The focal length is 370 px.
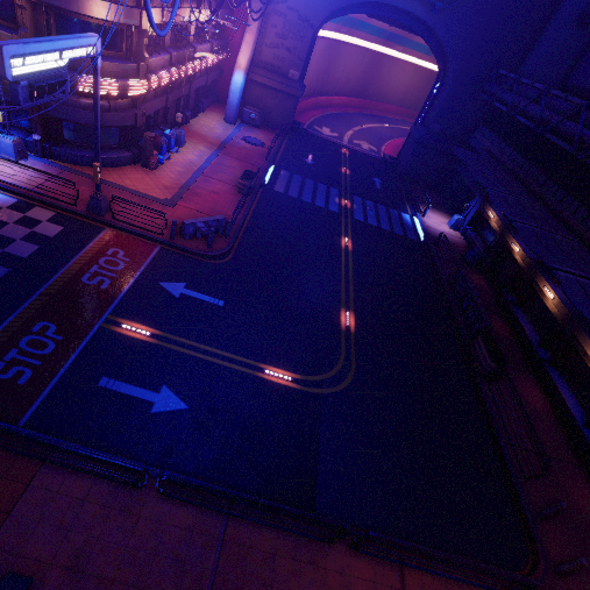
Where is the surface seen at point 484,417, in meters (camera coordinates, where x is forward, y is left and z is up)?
(16.25, -8.04, -5.31)

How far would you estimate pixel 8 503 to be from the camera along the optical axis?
7926 millimetres

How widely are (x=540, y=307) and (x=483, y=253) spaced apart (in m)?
6.38

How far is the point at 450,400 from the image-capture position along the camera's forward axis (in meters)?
16.3

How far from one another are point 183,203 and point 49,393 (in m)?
13.8

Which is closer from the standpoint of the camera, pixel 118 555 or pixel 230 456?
pixel 118 555

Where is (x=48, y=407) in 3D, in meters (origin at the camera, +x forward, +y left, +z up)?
(10.13, 7.23, -3.32)

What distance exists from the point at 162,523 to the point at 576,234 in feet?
75.6

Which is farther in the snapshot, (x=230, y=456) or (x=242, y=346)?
(x=242, y=346)

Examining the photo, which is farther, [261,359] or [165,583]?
[261,359]

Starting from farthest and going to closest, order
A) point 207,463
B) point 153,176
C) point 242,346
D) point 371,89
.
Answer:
point 371,89, point 153,176, point 242,346, point 207,463

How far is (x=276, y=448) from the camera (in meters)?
11.7

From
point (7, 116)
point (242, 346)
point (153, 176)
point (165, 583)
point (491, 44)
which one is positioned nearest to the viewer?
point (165, 583)

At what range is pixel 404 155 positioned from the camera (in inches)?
1630

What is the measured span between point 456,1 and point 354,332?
30.4m

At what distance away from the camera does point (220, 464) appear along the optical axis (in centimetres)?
1061

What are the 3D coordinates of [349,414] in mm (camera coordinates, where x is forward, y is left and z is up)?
(13799, -1991, -4535)

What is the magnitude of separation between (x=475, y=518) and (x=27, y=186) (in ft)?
77.2

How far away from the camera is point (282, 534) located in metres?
9.54

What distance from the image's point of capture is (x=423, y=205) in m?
35.3

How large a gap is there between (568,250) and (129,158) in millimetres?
23595

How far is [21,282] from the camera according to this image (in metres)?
13.3

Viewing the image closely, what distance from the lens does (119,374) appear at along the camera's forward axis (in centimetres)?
1178
